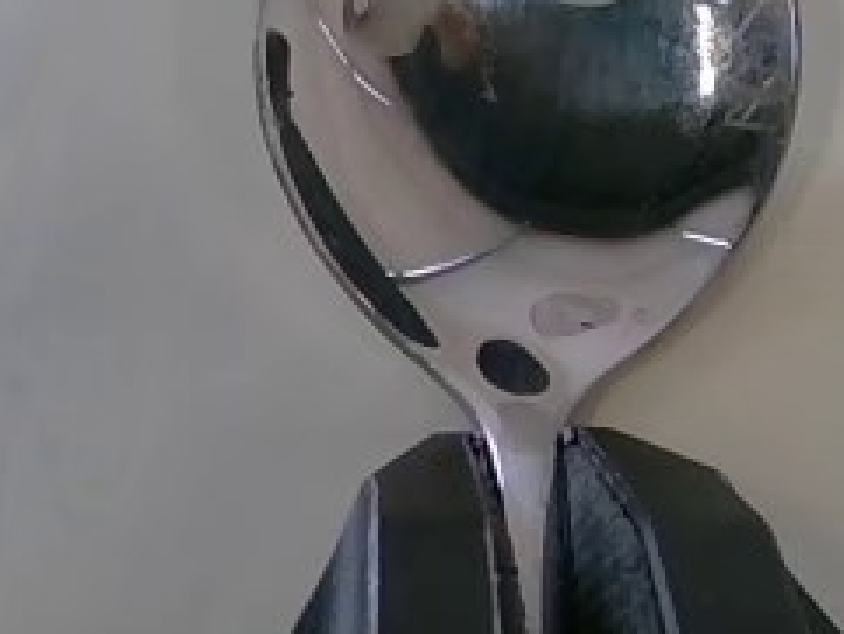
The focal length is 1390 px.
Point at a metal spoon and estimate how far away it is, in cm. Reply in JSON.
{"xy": [527, 5], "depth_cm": 11.4}
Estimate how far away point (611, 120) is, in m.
0.112
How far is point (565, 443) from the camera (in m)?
0.100
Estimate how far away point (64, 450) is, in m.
0.107
